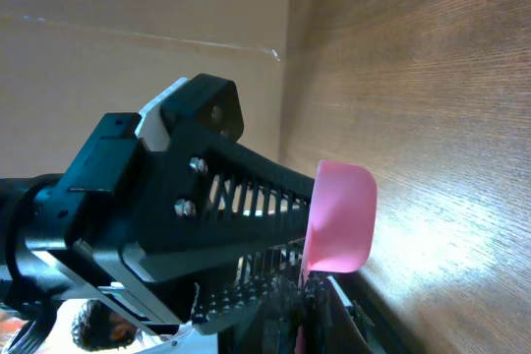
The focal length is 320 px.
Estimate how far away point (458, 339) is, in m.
0.247
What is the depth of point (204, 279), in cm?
15.2
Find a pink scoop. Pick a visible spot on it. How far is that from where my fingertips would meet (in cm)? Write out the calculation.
Where the fingertips would meet: at (308, 294), depth: about 9.5 cm
Pink scoop: at (341, 225), depth: about 10.3 cm
Forward = object depth - fingertip depth = 10.3 - 9.5 = 0.8 cm
Right of the fingertips: about 1.1 cm
Down from the fingertips: about -1.9 cm
Distance = sqrt(forward^2 + right^2 + down^2) = sqrt(0.8^2 + 1.1^2 + (-1.9)^2) = 2.3 cm
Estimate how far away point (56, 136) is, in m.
0.693
